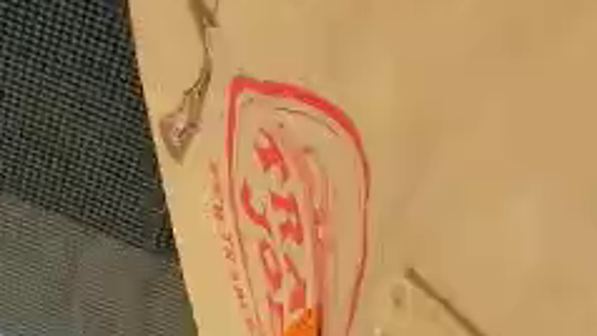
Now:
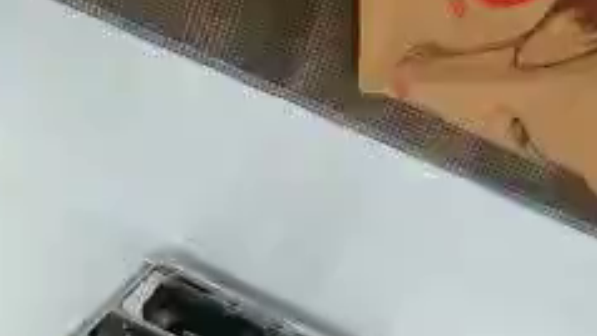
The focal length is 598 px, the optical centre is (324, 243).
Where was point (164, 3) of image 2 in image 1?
out of view
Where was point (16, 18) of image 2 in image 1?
out of view
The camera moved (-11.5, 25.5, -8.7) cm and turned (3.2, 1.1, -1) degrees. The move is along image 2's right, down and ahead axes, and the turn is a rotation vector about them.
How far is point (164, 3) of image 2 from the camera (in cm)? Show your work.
Match in image 1: out of view, so can't triangulate
Depth ≈ 49.3 cm
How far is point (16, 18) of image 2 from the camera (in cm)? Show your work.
Match in image 1: out of view, so can't triangulate
Depth ≈ 114.2 cm
